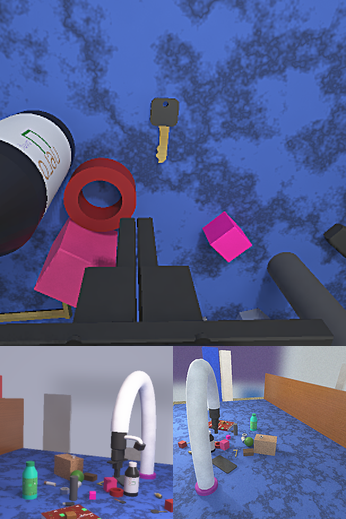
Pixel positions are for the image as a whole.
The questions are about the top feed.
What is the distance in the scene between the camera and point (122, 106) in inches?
7.37

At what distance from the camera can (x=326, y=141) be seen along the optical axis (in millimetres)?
224

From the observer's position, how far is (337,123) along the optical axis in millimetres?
220

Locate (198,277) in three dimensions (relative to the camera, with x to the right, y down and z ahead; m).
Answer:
(0.020, 0.093, 0.256)

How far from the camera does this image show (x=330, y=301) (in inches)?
8.33

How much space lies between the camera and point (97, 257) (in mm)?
182

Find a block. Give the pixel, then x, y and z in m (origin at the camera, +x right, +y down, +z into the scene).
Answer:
[73, 260], at (-0.064, 0.056, 0.170)

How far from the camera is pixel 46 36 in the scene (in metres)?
0.16

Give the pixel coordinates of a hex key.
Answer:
(36, 315)

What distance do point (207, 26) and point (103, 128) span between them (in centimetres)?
9.8

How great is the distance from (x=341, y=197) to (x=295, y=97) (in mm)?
97

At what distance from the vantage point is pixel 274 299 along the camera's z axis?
279 millimetres

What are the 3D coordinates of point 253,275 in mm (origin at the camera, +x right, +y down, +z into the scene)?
(70, 91, 264)

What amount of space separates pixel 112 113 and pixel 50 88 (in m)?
0.05

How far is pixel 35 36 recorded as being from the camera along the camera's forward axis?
160 mm

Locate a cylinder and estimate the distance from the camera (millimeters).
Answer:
(321, 304), 209 millimeters
